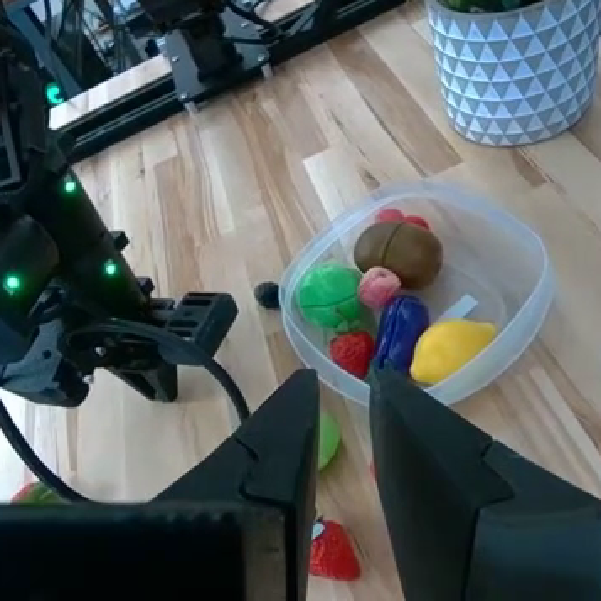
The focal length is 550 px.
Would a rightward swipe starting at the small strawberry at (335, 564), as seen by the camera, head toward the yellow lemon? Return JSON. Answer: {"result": "yes"}
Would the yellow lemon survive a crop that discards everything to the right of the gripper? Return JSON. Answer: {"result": "no"}
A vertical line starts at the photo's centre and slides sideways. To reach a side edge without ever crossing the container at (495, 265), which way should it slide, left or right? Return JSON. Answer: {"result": "left"}
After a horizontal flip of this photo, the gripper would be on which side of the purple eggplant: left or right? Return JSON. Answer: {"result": "right"}
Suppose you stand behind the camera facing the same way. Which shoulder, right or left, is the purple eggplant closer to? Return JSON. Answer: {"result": "right"}
